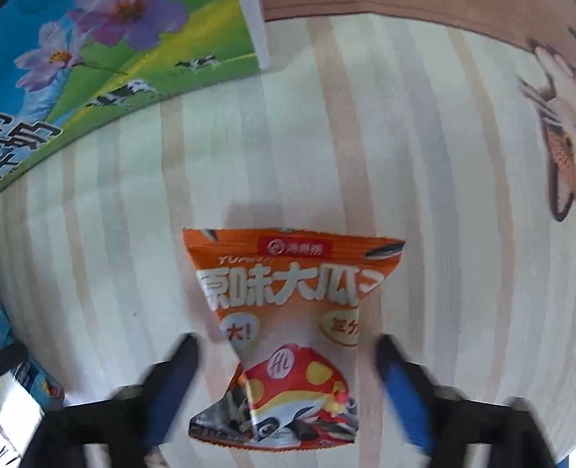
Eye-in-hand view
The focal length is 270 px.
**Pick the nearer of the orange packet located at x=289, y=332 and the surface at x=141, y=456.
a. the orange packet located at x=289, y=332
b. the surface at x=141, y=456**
b. the surface at x=141, y=456

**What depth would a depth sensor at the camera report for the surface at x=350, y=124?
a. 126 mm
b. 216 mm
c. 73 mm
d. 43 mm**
a. 126 mm

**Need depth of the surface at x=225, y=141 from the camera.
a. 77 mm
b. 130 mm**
b. 130 mm

